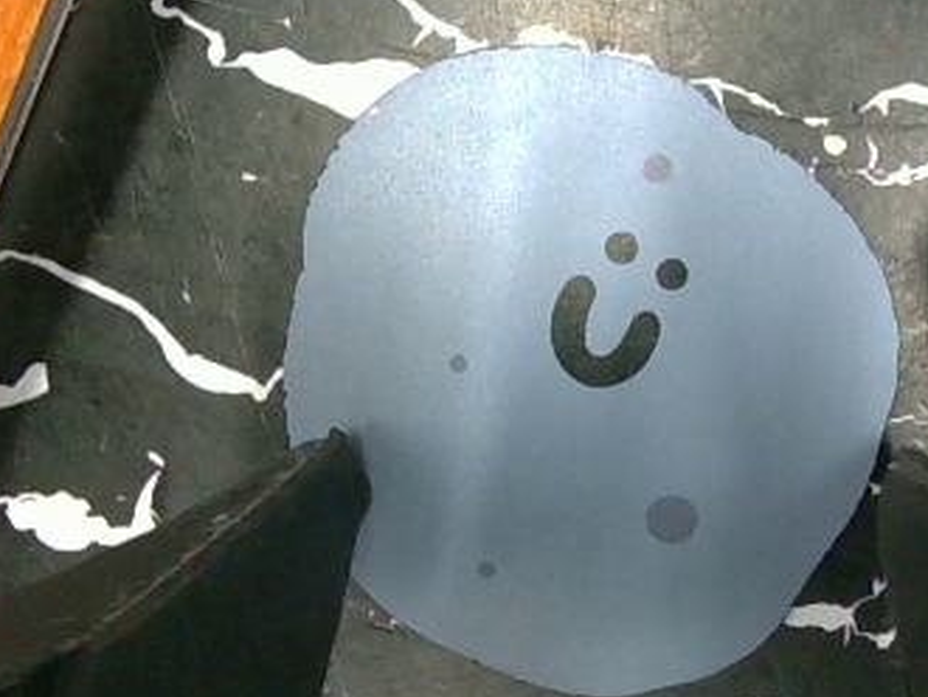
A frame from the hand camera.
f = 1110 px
camera to the grey-blue coaster distance pls
14.9 cm
Is the grey-blue coaster's width under 5.9 cm?
no
